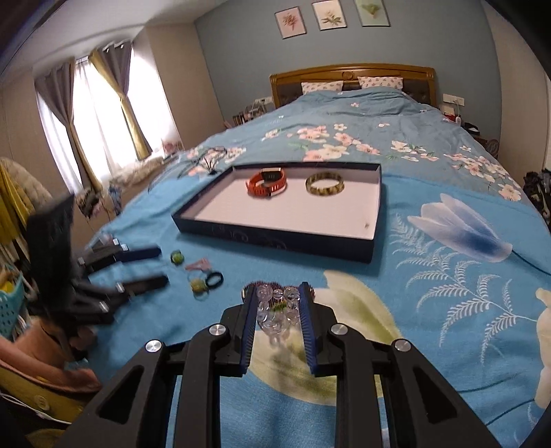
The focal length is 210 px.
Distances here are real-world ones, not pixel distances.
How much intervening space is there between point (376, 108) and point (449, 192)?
1.409m

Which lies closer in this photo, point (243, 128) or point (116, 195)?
point (243, 128)

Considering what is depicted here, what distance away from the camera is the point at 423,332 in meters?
0.129

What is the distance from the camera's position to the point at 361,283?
0.604ft

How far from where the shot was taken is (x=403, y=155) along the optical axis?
576 mm

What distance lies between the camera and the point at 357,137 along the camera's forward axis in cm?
74.8

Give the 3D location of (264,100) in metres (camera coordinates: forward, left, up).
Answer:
(2.233, 0.146, 1.717)

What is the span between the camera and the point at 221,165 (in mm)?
874

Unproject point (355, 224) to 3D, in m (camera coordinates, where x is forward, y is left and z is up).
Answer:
(0.247, -0.096, 0.018)

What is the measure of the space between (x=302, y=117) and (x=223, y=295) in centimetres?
108.2

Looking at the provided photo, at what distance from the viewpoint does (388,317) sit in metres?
0.150

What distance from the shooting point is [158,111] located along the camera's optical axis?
6.616 feet

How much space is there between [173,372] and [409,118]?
1.419 meters

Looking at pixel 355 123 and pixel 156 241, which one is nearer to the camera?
pixel 156 241

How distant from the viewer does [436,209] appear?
22.9 cm

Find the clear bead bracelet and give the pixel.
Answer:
(277,310)

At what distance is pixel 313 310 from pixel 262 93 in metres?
2.789
